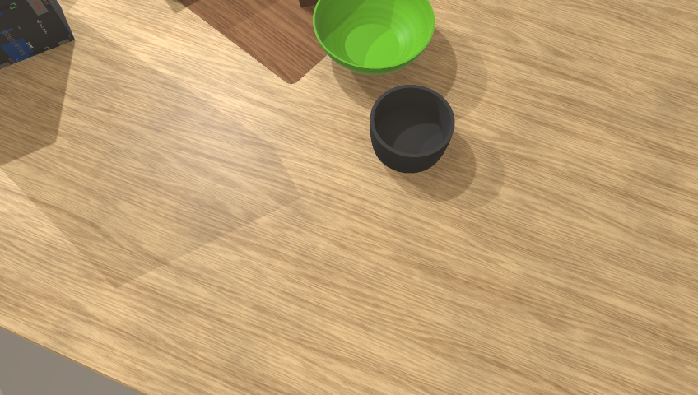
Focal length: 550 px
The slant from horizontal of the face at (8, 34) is 90 deg.
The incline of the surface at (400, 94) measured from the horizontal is 88 deg.
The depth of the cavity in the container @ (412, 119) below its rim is 0.04m.
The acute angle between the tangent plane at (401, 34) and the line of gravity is 53 deg.
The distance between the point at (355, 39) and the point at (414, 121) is 0.13m.
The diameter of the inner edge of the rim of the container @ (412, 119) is 0.08m.
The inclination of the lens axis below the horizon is 66 deg.
